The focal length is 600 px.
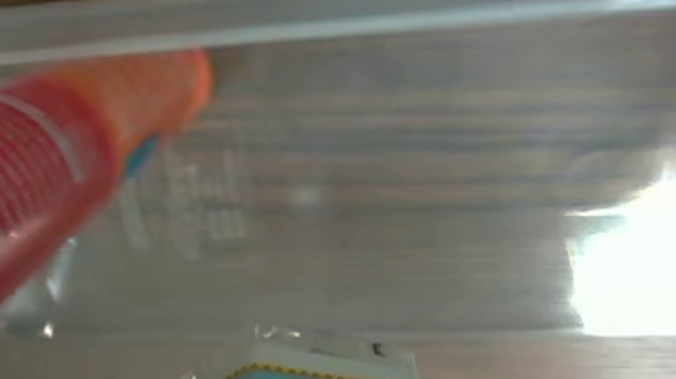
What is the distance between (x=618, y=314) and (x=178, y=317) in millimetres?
147

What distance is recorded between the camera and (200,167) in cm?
18.3

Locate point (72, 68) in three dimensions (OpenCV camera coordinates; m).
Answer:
(-0.048, -0.022, 0.103)

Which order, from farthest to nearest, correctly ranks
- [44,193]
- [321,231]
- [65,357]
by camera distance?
[65,357] > [321,231] > [44,193]

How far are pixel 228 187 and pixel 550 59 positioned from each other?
99 mm

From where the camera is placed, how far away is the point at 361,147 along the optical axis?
0.18 meters

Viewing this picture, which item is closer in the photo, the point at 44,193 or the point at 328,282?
the point at 44,193

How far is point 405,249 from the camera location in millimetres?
192

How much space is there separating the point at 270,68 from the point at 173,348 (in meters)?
0.11

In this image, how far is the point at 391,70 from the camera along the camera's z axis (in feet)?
0.56

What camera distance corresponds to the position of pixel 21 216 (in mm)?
71

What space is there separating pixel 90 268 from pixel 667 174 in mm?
184

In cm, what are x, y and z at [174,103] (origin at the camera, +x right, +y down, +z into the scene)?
(-3.7, -2.0, 13.4)

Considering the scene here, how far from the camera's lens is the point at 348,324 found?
0.671 feet

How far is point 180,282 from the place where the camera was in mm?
200

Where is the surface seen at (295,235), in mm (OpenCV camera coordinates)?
(-14, 15, 191)

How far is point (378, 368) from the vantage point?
8.4 cm

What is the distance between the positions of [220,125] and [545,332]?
126 millimetres

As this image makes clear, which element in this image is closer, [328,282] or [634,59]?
[634,59]

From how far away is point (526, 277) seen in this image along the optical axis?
19.5 cm

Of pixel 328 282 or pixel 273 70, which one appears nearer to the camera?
pixel 273 70

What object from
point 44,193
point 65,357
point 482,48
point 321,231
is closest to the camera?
point 44,193

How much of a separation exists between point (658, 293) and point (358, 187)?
0.330ft
